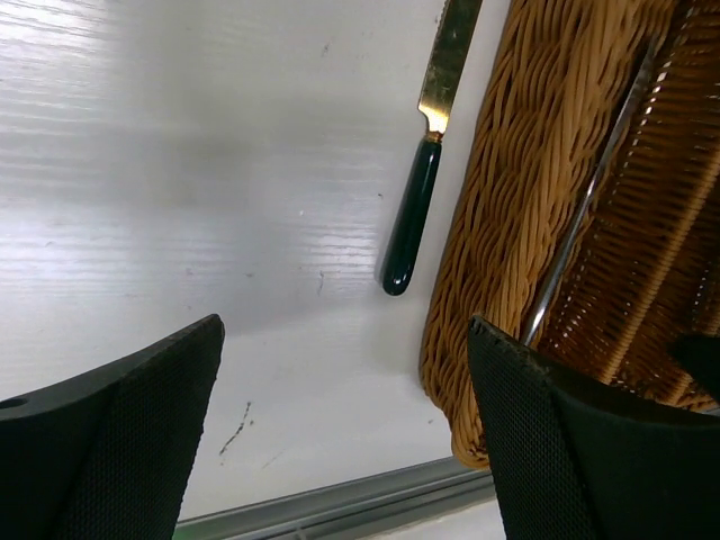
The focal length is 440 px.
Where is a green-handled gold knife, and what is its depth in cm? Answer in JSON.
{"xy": [458, 19], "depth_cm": 18.7}
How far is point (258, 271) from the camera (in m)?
0.207
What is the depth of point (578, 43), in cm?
15.6
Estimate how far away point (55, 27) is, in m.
0.139
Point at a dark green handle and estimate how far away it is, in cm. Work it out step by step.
Location: (406, 239)
Endpoints: (391, 295), (430, 140)
Apparent size = √((430 - 391)² + (295 - 140)²) = 160 px
Physical size ≈ 8.2 cm
Depth = focal length × physical size / apparent size = 440 × 8.2 / 160 = 22.5 cm
